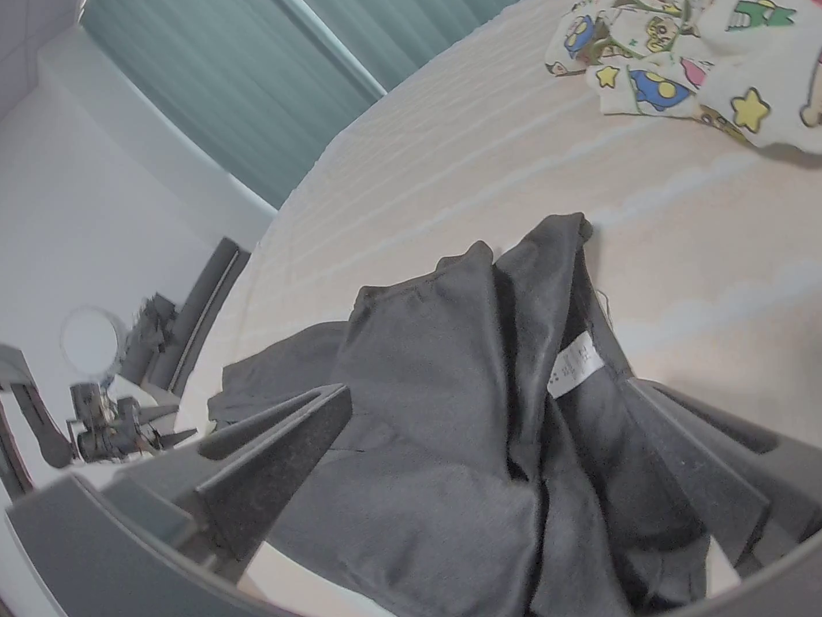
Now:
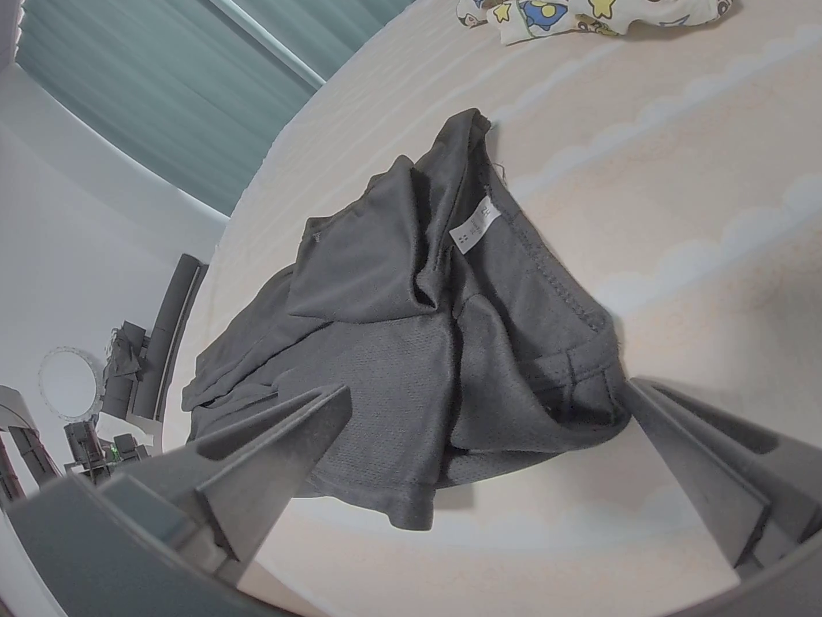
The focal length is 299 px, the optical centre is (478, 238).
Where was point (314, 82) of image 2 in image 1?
[374, 91]
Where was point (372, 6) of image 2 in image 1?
[439, 20]
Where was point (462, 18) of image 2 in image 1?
[550, 65]
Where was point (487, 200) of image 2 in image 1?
[586, 339]
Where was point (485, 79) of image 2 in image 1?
[581, 156]
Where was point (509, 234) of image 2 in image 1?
[612, 392]
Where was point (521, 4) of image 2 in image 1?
[633, 73]
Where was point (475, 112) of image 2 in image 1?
[581, 218]
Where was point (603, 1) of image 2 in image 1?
[751, 110]
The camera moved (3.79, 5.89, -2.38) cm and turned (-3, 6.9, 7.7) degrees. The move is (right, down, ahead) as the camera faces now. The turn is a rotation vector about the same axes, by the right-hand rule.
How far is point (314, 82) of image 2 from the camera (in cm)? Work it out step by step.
In image 1: (374, 91)
Lens distortion: too large to triangulate
Depth ≈ 144.2 cm
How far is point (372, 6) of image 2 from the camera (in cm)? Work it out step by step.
In image 1: (439, 20)
Lens distortion: too large to triangulate
Depth ≈ 119.3 cm
